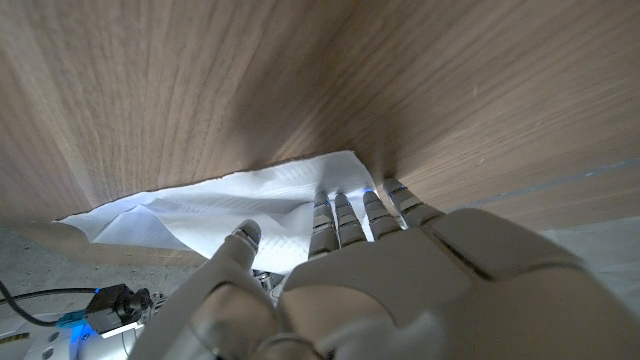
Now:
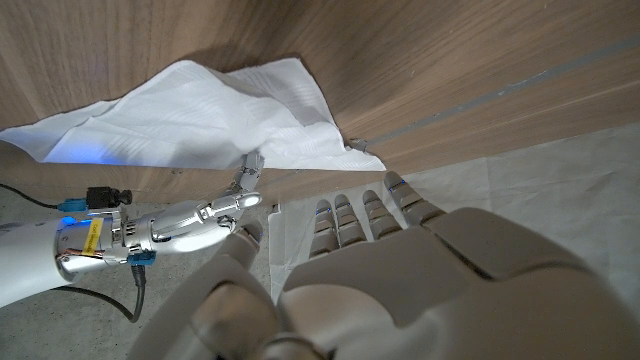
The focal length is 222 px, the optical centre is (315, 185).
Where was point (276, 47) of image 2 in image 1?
[331, 146]
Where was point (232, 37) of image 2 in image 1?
[286, 140]
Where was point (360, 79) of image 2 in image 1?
[418, 168]
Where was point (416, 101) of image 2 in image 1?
[479, 184]
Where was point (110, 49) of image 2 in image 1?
[164, 154]
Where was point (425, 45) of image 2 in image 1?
[503, 136]
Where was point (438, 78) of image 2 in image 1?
[511, 164]
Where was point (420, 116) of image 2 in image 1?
[481, 196]
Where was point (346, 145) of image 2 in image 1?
hidden
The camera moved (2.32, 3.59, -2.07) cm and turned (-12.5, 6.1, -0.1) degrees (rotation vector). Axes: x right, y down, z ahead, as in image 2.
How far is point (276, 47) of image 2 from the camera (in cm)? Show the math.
Same point in image 1: (331, 146)
Lens distortion: small, but non-square pixels can throw off triangulation
Depth ≈ 16.0 cm
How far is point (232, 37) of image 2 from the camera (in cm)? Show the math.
Same point in image 1: (286, 140)
Lens distortion: small, but non-square pixels can throw off triangulation
Depth ≈ 15.0 cm
